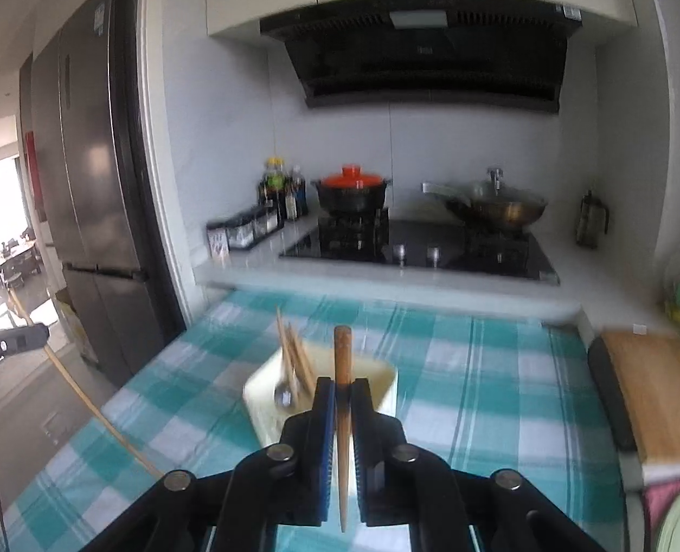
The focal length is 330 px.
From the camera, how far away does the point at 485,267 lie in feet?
2.591

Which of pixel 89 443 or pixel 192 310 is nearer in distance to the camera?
pixel 89 443

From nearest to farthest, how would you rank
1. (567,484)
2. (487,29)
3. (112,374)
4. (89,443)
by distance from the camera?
(567,484) → (89,443) → (487,29) → (112,374)

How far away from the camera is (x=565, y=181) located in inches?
38.31

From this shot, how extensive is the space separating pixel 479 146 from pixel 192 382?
1.134 meters

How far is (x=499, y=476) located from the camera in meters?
0.064

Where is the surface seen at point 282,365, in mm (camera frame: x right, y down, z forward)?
(-77, 120, 432)

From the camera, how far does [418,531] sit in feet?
0.172

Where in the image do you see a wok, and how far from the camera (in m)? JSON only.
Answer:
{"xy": [499, 208], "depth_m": 0.766}

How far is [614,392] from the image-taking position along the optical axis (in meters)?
0.371

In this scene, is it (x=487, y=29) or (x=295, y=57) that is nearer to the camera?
(x=487, y=29)

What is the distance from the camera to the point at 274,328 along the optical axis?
2.361 feet

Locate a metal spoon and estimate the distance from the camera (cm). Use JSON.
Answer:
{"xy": [284, 393], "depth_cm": 41.4}

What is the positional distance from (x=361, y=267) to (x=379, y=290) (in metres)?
0.100

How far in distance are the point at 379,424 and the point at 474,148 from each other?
1194 mm

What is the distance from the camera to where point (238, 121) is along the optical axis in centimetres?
106.2

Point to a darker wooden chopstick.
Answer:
(342, 357)

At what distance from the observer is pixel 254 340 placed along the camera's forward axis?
0.682m

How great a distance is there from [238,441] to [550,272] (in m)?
0.809

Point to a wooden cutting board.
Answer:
(667, 395)

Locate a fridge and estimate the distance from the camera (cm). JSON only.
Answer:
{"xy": [81, 195], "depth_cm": 95.0}

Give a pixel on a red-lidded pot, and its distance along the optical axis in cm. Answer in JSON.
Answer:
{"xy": [352, 189], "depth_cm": 93.9}

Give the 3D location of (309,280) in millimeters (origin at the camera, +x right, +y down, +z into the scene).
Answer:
(-75, 11, 819)
